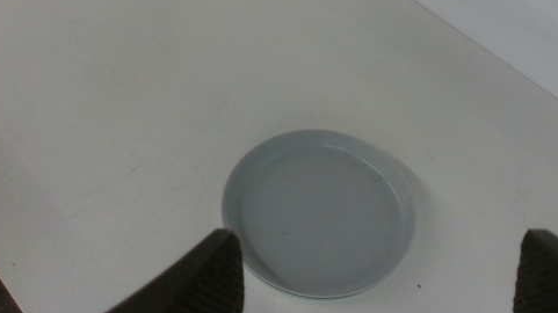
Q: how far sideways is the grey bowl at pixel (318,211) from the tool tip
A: That's 4.6cm left.
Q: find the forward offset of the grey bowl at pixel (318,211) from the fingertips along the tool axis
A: The grey bowl at pixel (318,211): 36.1cm.
